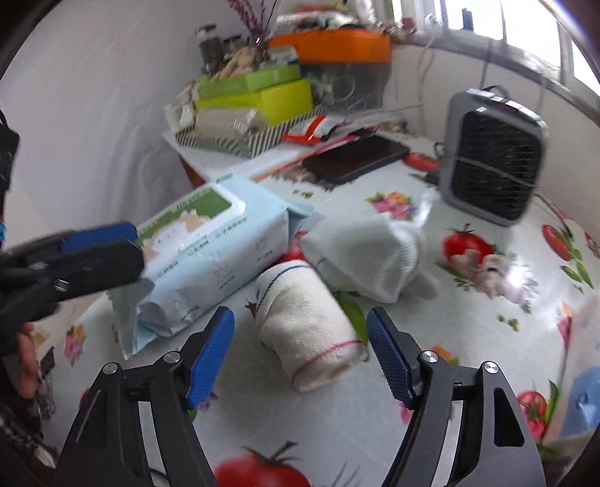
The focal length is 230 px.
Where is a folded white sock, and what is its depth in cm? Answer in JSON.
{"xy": [368, 259], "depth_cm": 13.2}
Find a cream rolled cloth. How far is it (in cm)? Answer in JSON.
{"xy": [311, 330], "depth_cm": 10.8}
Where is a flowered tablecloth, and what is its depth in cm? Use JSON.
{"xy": [484, 334], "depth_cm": 12.1}
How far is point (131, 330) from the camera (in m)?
0.123
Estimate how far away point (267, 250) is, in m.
0.174
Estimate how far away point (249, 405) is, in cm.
12.1
